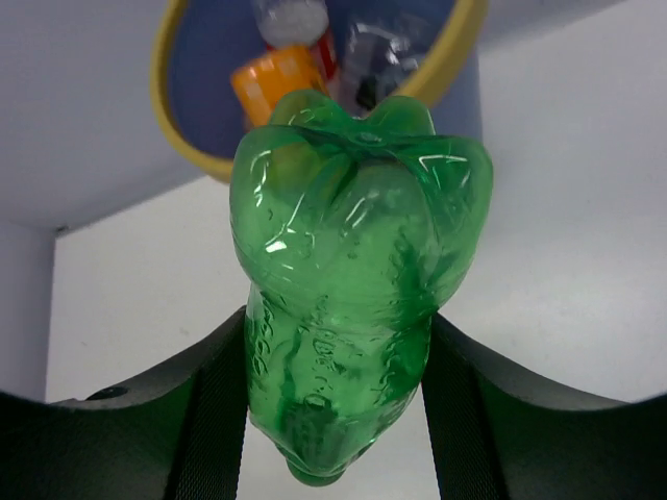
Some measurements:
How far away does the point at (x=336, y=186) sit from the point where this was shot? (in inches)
3.6 inches
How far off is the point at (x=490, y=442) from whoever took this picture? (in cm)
7.4 centimetres
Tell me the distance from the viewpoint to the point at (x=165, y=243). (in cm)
65.2 centimetres
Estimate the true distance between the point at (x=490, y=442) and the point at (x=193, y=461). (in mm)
55 millimetres
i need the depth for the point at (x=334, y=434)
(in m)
0.114 metres
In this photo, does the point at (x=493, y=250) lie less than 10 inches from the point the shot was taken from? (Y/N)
N
